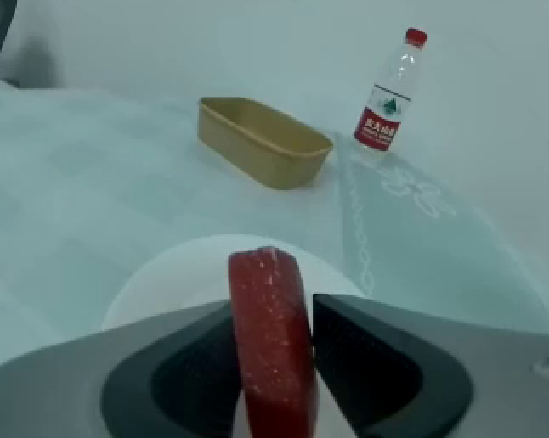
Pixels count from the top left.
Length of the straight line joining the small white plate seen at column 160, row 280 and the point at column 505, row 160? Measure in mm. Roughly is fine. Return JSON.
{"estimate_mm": 691}
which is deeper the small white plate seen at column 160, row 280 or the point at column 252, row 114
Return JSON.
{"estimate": "point at column 252, row 114"}
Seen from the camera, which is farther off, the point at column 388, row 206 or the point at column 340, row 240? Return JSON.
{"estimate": "point at column 388, row 206"}
